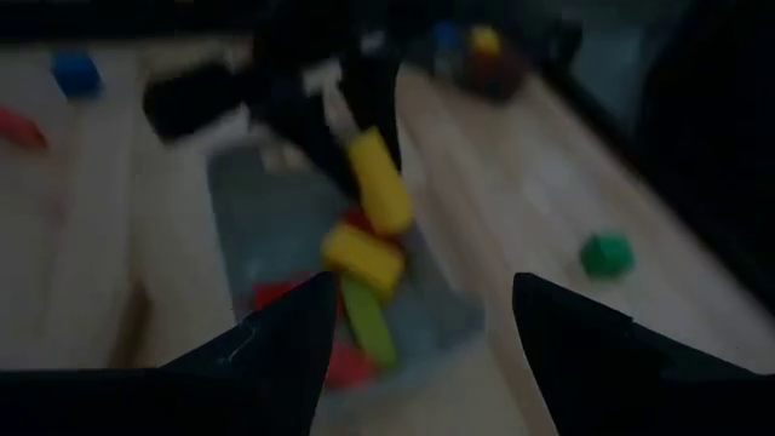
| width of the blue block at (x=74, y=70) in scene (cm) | 4 |
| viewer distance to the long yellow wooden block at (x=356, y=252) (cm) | 30 |
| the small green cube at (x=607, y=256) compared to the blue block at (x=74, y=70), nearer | small green cube |
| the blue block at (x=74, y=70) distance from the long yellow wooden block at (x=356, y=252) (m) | 0.35 |
